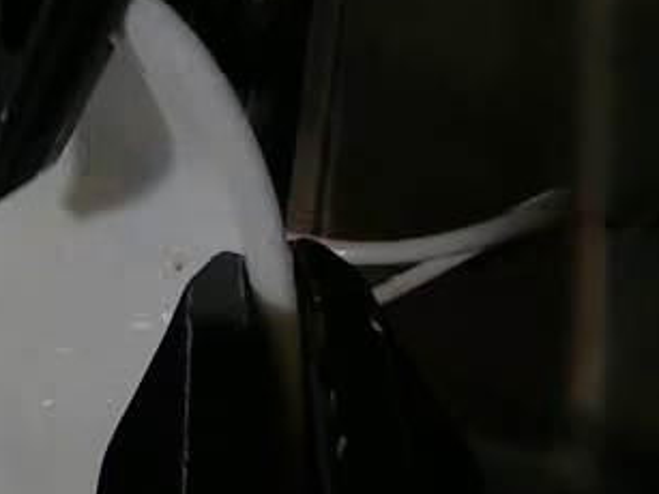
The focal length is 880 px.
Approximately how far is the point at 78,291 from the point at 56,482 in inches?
1.19

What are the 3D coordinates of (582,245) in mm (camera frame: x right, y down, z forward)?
(147, -2, 541)

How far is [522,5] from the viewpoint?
591 millimetres

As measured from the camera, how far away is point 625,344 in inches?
19.92

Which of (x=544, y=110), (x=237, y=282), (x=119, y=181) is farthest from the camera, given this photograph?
(x=544, y=110)

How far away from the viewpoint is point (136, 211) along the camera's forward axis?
0.417ft

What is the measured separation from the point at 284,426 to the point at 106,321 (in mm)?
63

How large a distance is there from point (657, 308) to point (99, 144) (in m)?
0.42

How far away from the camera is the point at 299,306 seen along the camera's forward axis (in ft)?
0.29

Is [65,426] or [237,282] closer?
[237,282]

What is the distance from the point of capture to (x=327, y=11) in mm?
551

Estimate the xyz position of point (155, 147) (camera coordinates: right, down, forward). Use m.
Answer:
(-0.025, -0.014, 0.121)

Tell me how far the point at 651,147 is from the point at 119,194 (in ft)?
1.49

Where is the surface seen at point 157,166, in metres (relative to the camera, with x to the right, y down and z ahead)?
(-0.025, -0.012, 0.122)

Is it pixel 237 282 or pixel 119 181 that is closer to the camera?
pixel 237 282

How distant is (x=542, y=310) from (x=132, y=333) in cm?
43.1

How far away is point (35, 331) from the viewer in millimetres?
141

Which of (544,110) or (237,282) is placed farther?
(544,110)

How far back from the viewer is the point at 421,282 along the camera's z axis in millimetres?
509

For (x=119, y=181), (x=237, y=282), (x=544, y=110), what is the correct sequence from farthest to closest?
1. (x=544, y=110)
2. (x=119, y=181)
3. (x=237, y=282)

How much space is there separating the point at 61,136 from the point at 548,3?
529mm

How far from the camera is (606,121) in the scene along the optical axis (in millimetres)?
558

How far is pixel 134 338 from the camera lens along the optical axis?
129mm
